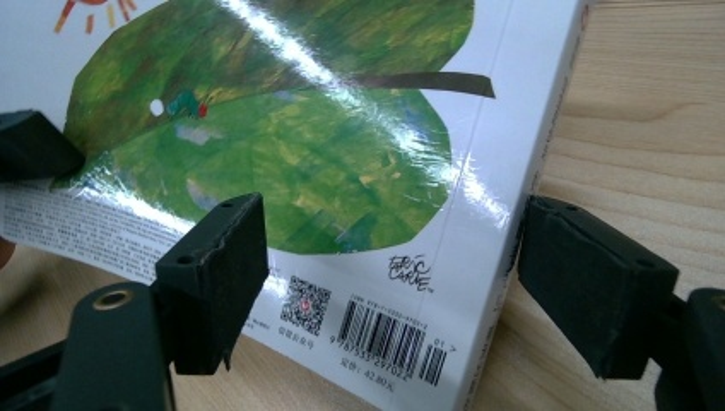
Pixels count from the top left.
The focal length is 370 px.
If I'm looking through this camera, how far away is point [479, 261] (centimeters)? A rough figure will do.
That's 9 cm.
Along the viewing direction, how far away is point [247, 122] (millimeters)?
Somewhere near 106 mm.
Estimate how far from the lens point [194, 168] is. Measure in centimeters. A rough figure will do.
11 cm from the camera.
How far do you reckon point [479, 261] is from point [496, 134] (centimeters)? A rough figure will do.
Roughly 3 cm.
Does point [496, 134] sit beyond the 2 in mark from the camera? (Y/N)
Y
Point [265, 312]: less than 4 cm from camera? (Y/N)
N
